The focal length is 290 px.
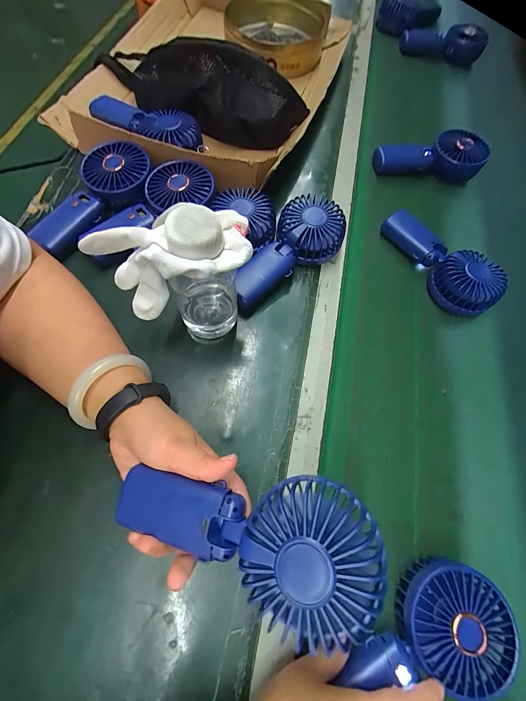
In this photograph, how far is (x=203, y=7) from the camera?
0.568 m

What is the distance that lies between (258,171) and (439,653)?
52.6 cm

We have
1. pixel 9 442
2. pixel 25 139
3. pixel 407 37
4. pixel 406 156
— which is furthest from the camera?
pixel 25 139

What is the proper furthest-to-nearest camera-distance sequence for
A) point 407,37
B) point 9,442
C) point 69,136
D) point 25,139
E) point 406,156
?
point 25,139 → point 407,37 → point 406,156 → point 69,136 → point 9,442

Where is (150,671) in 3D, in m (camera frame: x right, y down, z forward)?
(-0.089, 0.254, 0.231)

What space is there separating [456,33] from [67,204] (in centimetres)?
90.1

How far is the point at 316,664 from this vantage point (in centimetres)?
22.4

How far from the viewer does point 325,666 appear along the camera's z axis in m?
0.225

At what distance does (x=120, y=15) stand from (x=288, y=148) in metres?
1.765

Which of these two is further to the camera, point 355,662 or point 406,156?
point 406,156

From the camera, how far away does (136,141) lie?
15.21 inches

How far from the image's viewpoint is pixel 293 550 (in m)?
0.167

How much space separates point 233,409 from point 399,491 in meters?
0.201

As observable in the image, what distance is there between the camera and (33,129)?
4.404 ft

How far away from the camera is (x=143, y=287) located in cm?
26.5

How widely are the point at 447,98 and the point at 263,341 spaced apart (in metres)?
0.943

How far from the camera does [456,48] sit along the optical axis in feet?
2.263

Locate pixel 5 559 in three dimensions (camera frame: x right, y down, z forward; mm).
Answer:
(-222, 181, 252)

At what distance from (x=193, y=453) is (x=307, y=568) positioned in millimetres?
104

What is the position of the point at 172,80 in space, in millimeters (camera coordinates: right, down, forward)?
(-132, -396, 429)

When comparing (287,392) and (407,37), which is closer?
(287,392)

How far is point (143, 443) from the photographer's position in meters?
0.223

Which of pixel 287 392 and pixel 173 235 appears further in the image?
pixel 287 392
